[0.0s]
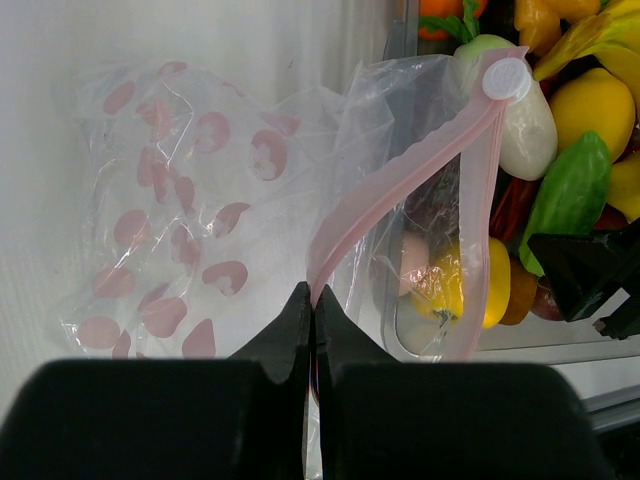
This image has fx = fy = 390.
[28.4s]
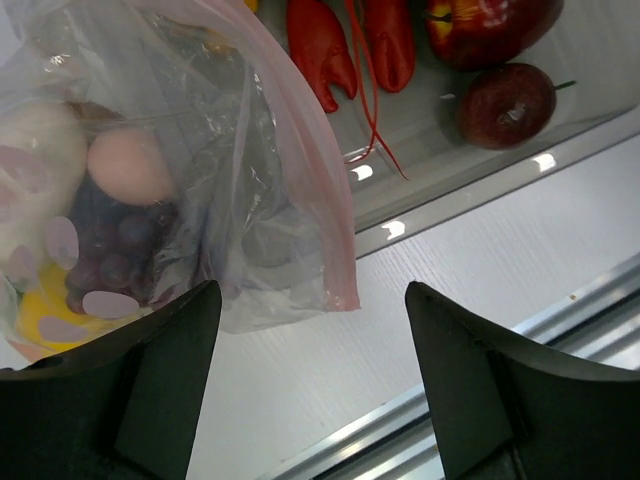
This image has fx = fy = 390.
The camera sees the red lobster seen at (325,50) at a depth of 28.6 centimeters.
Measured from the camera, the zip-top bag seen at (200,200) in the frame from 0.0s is 32.7 centimeters away.
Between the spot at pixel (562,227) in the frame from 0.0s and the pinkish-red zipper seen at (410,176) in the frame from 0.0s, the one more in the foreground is the pinkish-red zipper seen at (410,176) in the frame from 0.0s.
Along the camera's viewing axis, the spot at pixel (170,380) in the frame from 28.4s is 9.9 centimeters out.
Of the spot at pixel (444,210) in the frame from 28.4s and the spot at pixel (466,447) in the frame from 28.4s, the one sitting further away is the spot at pixel (444,210) in the frame from 28.4s.
